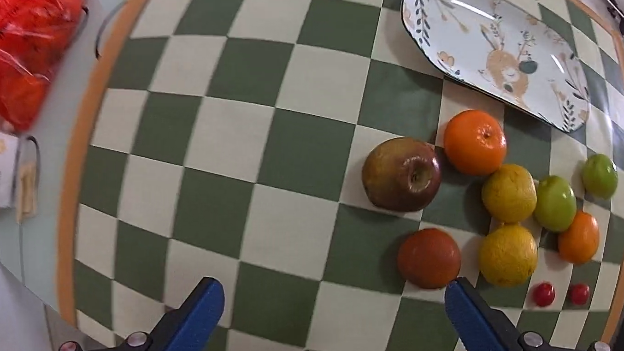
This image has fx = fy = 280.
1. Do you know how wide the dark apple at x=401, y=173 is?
6.3 centimeters
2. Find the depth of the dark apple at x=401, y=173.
20.4 centimeters
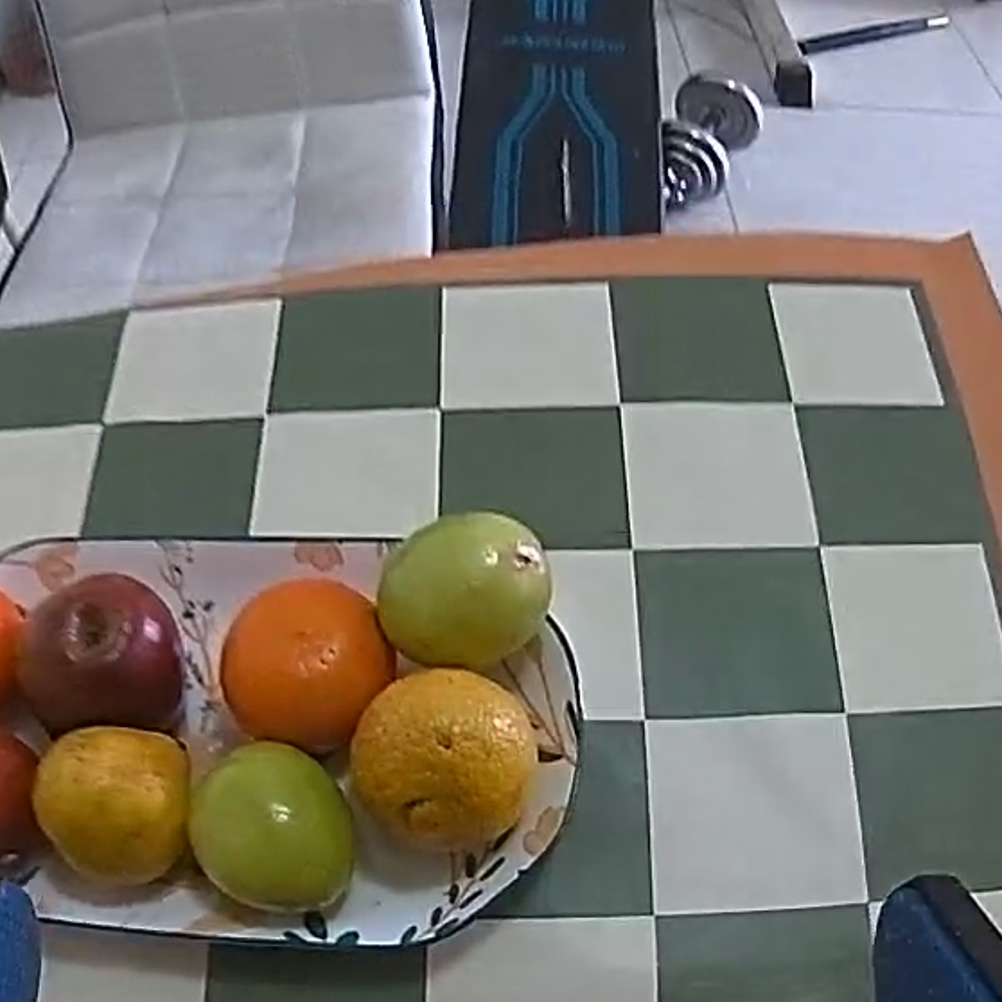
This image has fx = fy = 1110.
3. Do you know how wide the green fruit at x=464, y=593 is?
5.8 centimeters
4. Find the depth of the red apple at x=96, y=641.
37.6 centimeters
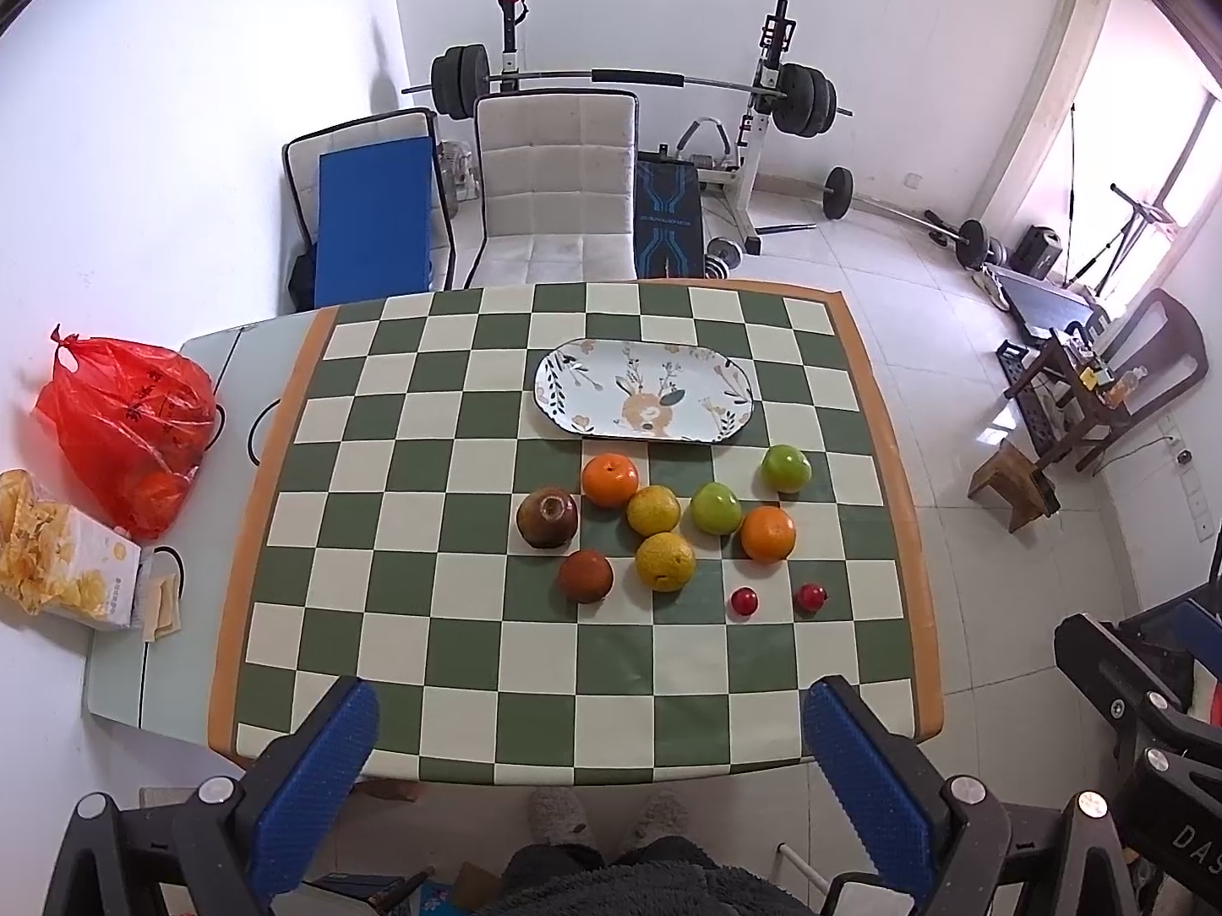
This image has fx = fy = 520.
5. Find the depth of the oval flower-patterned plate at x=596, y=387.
64.9 centimeters
